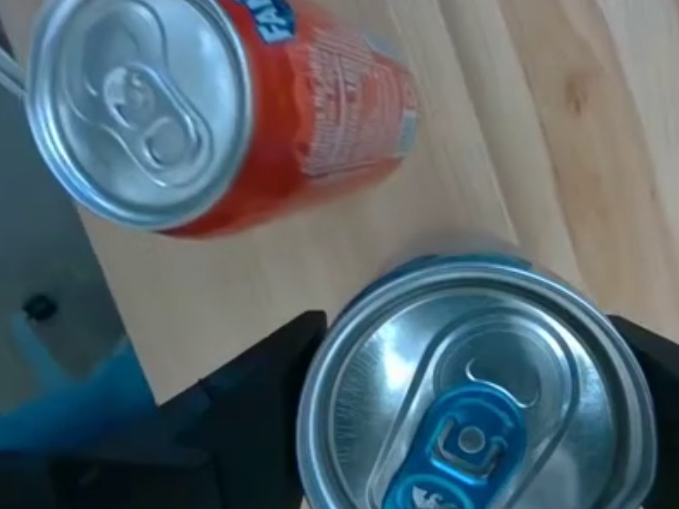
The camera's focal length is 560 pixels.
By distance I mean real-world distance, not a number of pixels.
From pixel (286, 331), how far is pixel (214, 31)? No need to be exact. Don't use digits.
Six centimetres

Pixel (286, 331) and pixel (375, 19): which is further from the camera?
Pixel (375, 19)

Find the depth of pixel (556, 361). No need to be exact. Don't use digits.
Eight centimetres

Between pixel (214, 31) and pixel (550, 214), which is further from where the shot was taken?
Pixel (550, 214)

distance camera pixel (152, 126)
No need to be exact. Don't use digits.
Twelve centimetres

